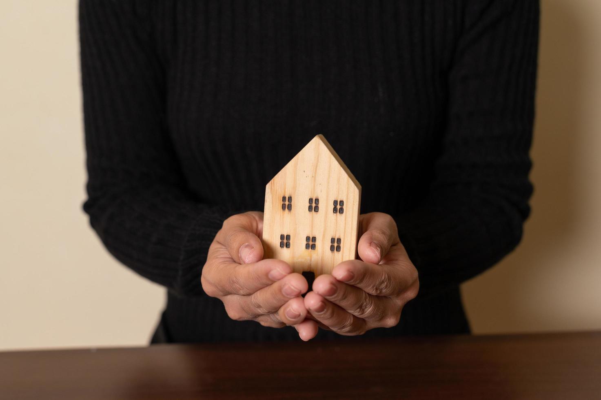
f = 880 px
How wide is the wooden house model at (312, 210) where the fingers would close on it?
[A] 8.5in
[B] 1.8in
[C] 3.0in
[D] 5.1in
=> [C] 3.0in
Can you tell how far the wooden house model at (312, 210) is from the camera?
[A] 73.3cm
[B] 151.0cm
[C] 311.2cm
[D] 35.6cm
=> [A] 73.3cm
